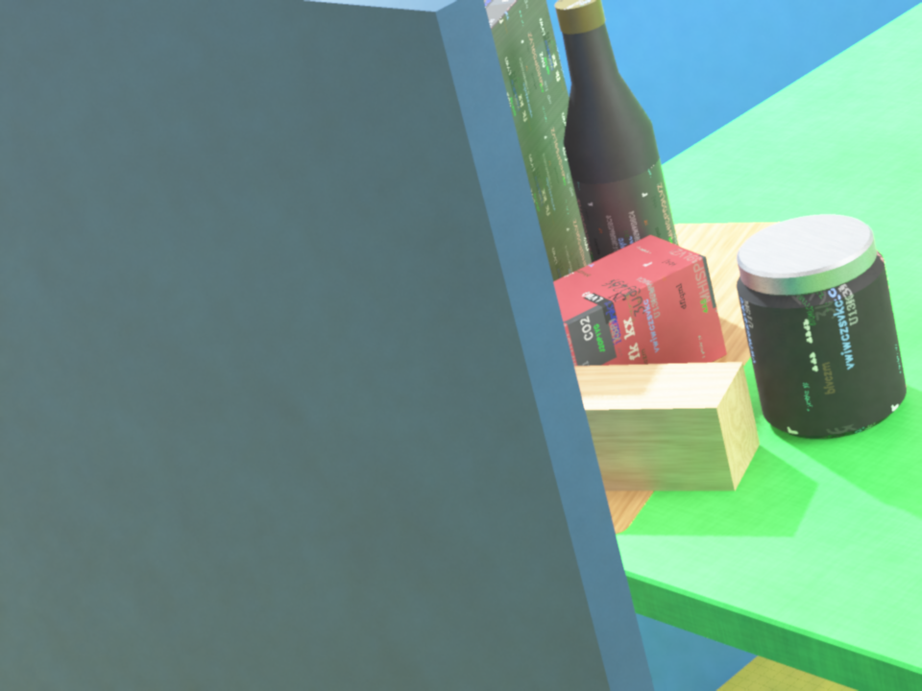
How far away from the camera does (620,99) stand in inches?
56.55

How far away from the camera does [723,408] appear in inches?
50.20

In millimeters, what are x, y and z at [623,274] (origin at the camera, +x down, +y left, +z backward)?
(-46, -104, -1417)

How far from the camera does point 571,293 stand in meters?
1.41

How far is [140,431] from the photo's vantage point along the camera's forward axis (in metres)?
0.97

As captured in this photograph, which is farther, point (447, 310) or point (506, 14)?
point (506, 14)

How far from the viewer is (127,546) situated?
1.04 metres

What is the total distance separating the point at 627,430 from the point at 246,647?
370 millimetres

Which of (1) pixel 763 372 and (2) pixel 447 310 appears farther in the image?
(1) pixel 763 372

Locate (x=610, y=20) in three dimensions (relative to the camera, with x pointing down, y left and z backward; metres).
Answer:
(-0.316, -0.145, -2.154)

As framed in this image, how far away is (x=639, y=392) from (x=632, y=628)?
0.52 metres

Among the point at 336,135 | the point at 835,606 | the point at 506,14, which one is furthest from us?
the point at 506,14

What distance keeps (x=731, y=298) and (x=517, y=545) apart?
0.75m

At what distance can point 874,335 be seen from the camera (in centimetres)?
129.0

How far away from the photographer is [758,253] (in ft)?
4.28

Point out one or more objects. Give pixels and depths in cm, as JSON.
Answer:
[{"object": "block", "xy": [669, 425], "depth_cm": 128.3}, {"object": "bottle", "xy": [609, 141], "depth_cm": 143.5}]

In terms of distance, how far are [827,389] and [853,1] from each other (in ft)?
3.92

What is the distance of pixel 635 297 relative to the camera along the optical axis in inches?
54.83
